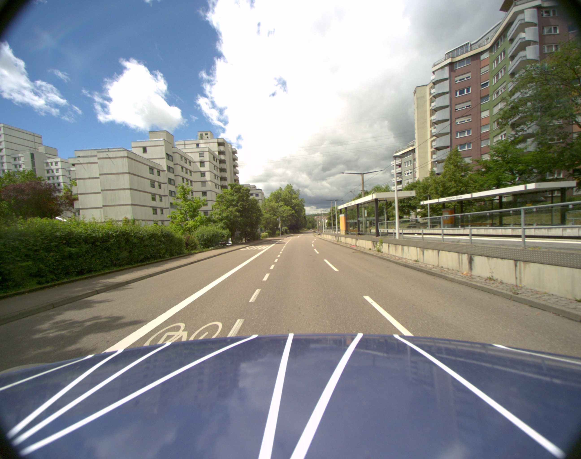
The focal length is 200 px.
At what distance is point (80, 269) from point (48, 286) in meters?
0.90

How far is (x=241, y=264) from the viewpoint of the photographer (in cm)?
1076

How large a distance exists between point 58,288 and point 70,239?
1.65m

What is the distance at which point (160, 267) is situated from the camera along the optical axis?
10032 millimetres

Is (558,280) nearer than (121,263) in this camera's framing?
Yes

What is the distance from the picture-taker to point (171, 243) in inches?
496

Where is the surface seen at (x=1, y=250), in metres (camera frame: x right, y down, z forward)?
(-7.63, 0.48, 5.36)

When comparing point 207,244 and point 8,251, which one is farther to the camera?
point 207,244

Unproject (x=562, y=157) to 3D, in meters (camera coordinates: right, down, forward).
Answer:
(29.09, -7.97, 21.89)

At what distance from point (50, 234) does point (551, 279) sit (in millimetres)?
13150

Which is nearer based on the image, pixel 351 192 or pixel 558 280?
pixel 558 280

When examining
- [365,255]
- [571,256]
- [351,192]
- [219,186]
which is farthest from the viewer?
[219,186]

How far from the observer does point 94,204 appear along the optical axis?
125 feet

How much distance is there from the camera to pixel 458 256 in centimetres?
603

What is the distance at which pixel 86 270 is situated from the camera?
753cm

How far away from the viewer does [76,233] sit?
7.29 metres

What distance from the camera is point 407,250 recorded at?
348 inches

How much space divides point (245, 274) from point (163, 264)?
5940 millimetres

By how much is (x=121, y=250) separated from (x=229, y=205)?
739 inches

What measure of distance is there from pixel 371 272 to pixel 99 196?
4984 cm

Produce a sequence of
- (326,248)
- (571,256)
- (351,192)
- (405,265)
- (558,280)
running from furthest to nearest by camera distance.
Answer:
1. (351,192)
2. (326,248)
3. (405,265)
4. (571,256)
5. (558,280)

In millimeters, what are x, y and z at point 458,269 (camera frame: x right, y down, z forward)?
(4983, 1127, 6075)

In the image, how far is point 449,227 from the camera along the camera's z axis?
2084 cm
